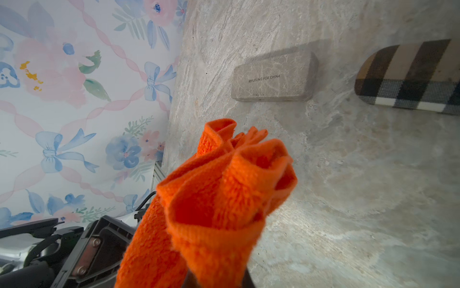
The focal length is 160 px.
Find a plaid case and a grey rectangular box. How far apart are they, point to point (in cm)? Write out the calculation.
Plaid case: at (408, 76), depth ≈ 16.4 cm
Grey rectangular box: at (280, 78), depth ≈ 27.1 cm
Offset across the image ≈ 9.8 cm
Depth offset = 27.1 - 16.4 = 10.7 cm
Straight-line distance = sqrt(offset across the image^2 + depth offset^2) = sqrt(9.8^2 + 10.7^2) = 14.5 cm
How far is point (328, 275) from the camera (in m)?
0.240
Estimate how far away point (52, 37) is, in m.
0.467
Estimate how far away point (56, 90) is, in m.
0.501
